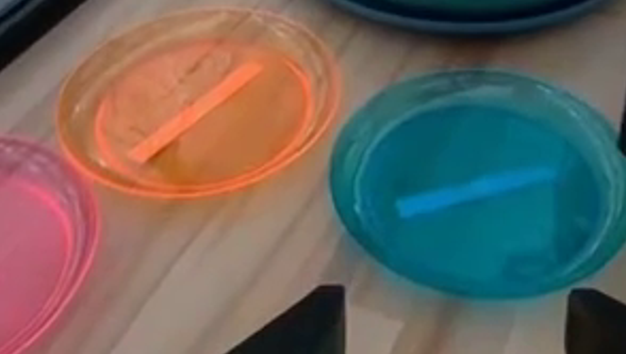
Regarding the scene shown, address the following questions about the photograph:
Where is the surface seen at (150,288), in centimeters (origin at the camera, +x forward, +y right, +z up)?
(33.2, -7.5, -5.2)

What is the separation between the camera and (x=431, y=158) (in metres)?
0.372

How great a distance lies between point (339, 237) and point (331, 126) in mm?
79

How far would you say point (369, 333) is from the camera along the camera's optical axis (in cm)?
30.5

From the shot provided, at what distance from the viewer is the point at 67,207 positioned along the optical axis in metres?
0.370

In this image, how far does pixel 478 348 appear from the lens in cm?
29.4

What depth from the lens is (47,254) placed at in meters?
0.351

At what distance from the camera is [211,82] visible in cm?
43.0

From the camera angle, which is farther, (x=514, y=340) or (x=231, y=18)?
(x=231, y=18)

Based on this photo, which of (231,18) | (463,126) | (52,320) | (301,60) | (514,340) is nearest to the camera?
(514,340)

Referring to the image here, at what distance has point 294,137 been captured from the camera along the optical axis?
392 millimetres

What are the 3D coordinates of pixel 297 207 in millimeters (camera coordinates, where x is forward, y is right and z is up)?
(357, -7, -16)

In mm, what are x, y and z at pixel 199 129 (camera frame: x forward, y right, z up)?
(402, -63, 27)

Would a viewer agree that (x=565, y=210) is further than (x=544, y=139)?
No

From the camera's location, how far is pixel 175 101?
0.420 m

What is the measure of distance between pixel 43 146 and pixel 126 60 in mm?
80

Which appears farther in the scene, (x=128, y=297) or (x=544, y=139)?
(x=544, y=139)

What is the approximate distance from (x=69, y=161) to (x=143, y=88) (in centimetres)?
6.7

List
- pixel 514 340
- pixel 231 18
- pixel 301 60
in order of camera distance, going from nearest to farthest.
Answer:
1. pixel 514 340
2. pixel 301 60
3. pixel 231 18

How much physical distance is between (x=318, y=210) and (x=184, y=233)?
0.067m

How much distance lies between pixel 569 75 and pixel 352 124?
14.0cm

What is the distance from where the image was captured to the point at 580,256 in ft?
1.045

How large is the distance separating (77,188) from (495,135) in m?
0.225
